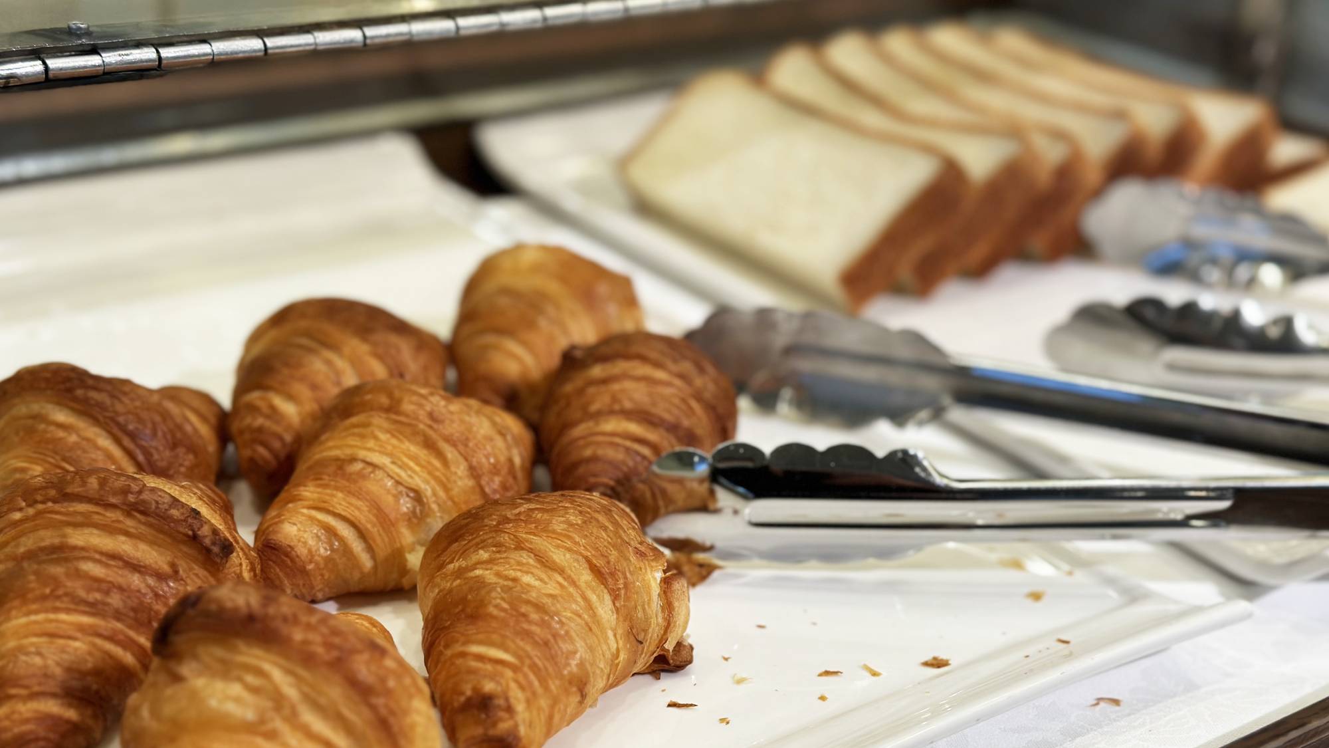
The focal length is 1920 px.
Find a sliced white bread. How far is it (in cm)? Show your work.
Position in the image: (792, 188)
Edge pixels: (643, 137), (938, 233)
Apparent span = √((938 - 643)² + (233 - 137)²) = 310 px
True span ≈ 12.0 cm
Distance from the camera = focal length × true span / apparent span = 1920 × 12.0 / 310 = 74.3 cm
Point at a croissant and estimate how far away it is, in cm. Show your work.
Position in the image: (385, 486)
Edge pixels: (263, 568), (505, 411)
Apparent span = √((505 - 263)² + (568 - 411)²) = 288 px
True span ≈ 7.4 cm
Distance from the camera = focal length × true span / apparent span = 1920 × 7.4 / 288 = 49.3 cm
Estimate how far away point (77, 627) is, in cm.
43.5
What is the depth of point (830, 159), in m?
0.753
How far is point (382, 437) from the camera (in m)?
0.495
